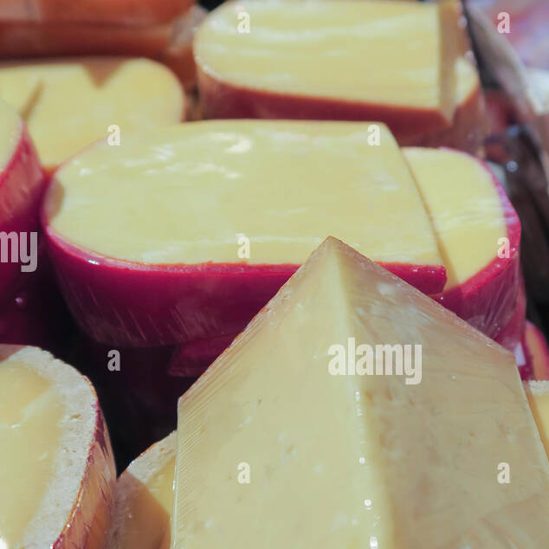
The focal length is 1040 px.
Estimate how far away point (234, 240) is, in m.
0.45
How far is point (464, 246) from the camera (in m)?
0.47
